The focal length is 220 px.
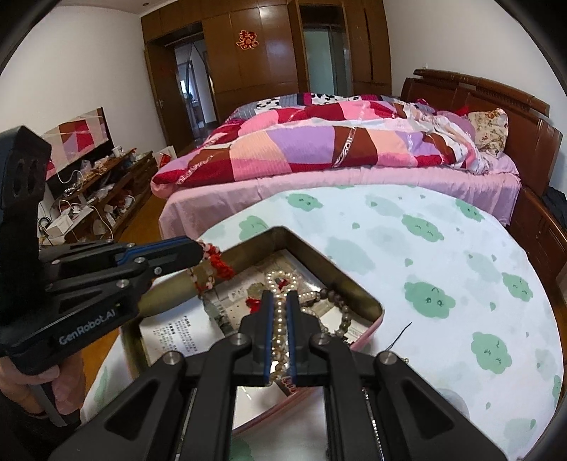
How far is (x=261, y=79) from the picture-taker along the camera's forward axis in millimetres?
2404

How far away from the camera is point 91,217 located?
1.15 metres

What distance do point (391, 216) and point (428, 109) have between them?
185.1 cm

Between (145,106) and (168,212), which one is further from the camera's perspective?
(145,106)

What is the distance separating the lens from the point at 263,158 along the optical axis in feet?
2.45

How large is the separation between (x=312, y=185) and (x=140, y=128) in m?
2.64

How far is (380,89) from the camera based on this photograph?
2360mm

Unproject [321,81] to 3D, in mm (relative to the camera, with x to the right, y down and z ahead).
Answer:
(776, -2746, 2927)

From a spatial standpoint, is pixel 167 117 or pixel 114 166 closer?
pixel 114 166

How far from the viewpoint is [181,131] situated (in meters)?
3.12

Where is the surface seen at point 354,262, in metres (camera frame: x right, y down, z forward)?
(0.092, 0.024, 0.245)

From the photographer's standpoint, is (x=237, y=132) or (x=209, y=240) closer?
(x=209, y=240)

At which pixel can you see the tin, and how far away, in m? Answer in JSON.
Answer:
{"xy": [354, 283], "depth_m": 0.173}

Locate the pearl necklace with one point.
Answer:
[279, 329]

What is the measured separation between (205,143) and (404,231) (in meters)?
1.13

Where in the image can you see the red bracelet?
(216, 262)

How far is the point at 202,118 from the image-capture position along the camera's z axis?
3.96m

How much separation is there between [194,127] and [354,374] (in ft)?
14.70

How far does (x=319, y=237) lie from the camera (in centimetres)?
28.3

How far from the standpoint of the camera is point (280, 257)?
257 mm
